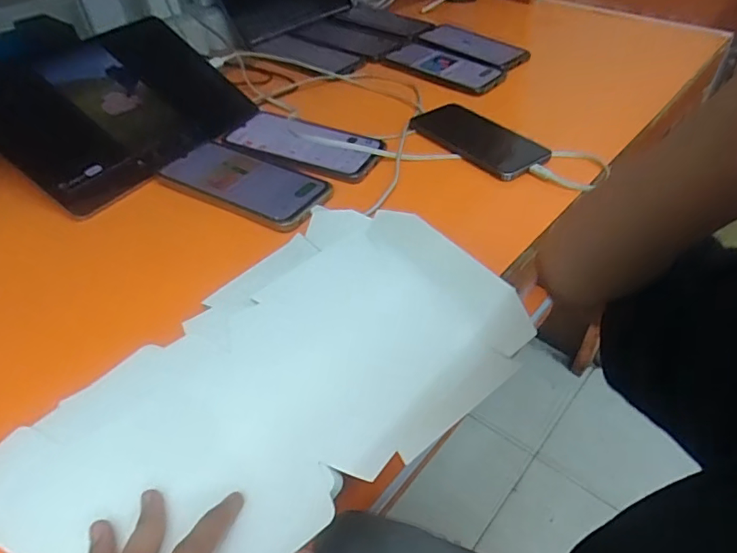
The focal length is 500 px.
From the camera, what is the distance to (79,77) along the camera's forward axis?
1.812 ft

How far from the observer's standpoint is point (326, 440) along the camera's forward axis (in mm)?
308

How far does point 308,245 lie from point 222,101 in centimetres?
26.1

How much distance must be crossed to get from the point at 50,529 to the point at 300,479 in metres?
0.134

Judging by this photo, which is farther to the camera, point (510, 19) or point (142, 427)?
point (510, 19)

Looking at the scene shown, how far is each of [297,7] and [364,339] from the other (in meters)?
0.712

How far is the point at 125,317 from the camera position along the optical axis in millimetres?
466

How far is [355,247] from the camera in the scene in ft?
1.371

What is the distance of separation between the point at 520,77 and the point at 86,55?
648 mm

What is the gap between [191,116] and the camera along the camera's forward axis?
1.900 feet

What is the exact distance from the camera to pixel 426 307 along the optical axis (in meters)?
0.367

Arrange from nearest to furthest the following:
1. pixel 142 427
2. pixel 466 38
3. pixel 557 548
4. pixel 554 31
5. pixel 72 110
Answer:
pixel 142 427 < pixel 72 110 < pixel 466 38 < pixel 554 31 < pixel 557 548

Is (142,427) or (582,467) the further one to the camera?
(582,467)

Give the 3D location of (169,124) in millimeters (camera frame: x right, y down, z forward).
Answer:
(-211, -161, 568)

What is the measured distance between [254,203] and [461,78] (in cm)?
36.5

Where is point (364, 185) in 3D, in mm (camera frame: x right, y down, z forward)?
(-3, -92, 523)

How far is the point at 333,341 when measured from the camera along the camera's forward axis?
0.367 metres

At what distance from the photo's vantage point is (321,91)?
0.668 meters

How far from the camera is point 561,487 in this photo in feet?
3.603

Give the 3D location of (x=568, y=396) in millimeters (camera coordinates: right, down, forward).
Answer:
(500, 302, 1196)

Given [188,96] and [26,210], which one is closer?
[26,210]

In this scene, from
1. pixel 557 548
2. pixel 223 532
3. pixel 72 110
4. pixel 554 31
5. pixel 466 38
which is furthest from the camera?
pixel 557 548

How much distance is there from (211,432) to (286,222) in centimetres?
21.4
